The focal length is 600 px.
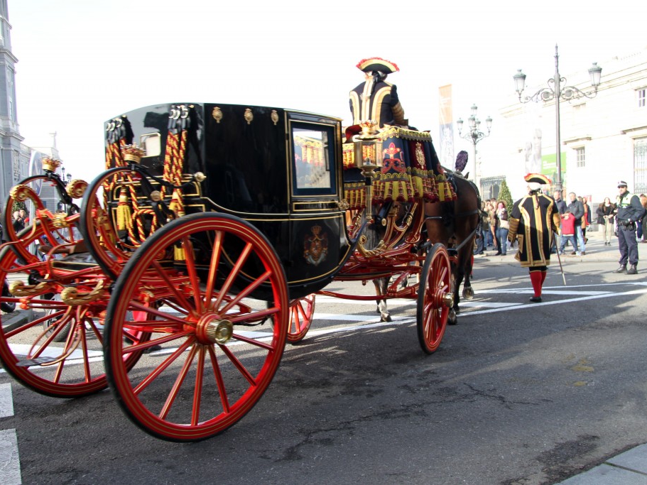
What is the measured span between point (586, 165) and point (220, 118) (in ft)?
128

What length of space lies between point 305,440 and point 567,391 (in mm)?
2165

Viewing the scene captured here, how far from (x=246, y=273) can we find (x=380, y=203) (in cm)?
260

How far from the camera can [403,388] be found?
469cm

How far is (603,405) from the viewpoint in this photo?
4219 millimetres

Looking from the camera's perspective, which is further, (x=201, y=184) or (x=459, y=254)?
(x=459, y=254)

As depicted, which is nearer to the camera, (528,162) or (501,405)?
(501,405)

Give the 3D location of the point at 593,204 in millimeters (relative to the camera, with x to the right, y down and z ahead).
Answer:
(16522, -2348, 36055)

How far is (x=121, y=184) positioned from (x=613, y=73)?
126 ft

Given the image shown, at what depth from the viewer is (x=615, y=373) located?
4.95 metres

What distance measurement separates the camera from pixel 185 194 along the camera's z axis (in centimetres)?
380

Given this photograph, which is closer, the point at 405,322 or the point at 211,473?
the point at 211,473

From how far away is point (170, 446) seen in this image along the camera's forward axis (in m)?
3.64

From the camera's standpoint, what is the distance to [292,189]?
168 inches

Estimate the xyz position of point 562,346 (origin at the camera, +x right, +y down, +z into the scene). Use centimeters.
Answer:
(242, 105, 596)

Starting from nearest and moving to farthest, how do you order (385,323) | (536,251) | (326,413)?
(326,413), (385,323), (536,251)

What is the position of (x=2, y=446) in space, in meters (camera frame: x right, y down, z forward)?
(-1.97, 1.25, 3.70)

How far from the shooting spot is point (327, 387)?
476cm

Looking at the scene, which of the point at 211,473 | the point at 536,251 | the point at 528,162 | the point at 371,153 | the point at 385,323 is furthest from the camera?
the point at 528,162

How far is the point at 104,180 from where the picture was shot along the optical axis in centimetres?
375

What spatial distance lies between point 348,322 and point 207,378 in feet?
9.28

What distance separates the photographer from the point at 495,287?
35.3ft

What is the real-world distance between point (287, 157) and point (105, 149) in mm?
1402
